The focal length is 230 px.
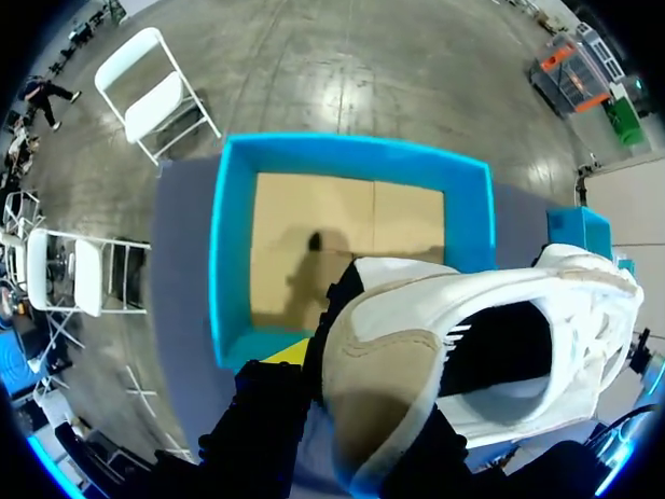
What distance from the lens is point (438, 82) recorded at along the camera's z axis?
1271mm

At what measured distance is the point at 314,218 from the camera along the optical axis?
38.4cm

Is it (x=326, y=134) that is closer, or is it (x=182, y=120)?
(x=326, y=134)

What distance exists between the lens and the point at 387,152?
28.0 centimetres

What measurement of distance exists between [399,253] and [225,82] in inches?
66.33

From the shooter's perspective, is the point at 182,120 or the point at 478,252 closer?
the point at 478,252

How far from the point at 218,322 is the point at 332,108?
1.361m

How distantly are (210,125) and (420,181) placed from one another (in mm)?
1279

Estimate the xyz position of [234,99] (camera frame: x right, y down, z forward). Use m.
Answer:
(-0.650, -0.995, 1.169)

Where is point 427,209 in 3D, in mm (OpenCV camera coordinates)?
(178, -76, 399)

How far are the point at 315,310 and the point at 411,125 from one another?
1343mm

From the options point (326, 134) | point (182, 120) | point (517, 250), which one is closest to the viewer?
point (326, 134)

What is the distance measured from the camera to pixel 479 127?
4.189 feet

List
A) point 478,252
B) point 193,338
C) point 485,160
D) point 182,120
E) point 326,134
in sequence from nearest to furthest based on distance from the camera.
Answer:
point 326,134, point 478,252, point 193,338, point 182,120, point 485,160

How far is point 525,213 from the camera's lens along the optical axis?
1.410 feet

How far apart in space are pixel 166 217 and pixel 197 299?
18.0 centimetres

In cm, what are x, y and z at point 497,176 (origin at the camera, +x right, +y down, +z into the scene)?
(118.8, -53.6, 127.0)

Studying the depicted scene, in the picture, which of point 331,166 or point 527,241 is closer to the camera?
point 331,166

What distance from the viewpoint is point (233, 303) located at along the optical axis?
0.980 feet

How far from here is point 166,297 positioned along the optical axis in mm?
365

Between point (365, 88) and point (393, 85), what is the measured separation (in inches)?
8.57

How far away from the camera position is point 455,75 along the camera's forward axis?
129.0 cm

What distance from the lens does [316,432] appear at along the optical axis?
0.378 meters
